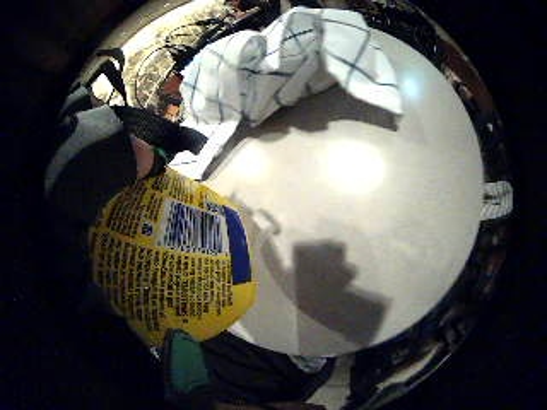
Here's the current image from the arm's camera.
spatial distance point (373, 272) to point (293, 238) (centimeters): 8
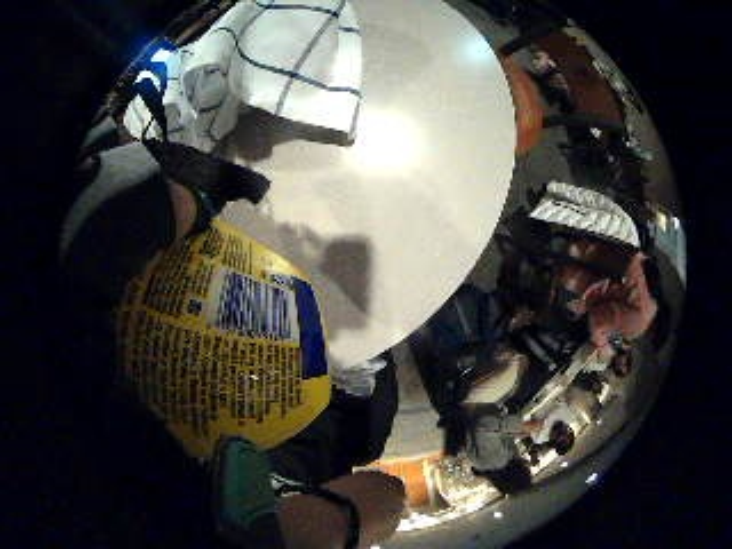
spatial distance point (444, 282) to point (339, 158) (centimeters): 15
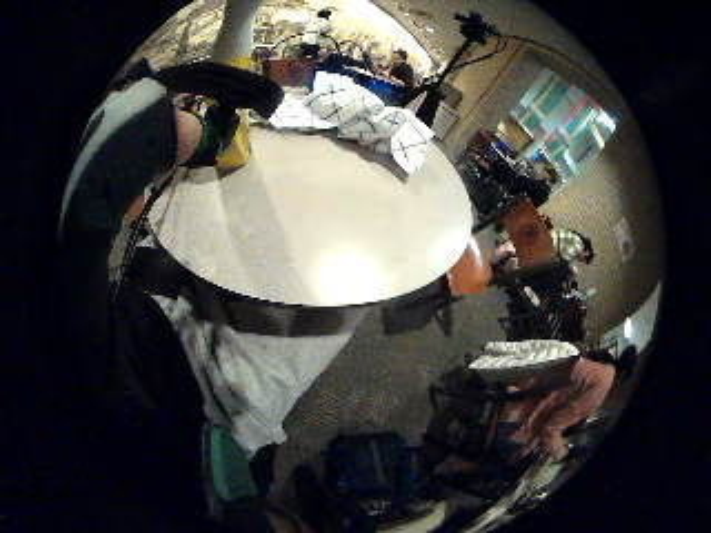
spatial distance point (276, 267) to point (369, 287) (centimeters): 9
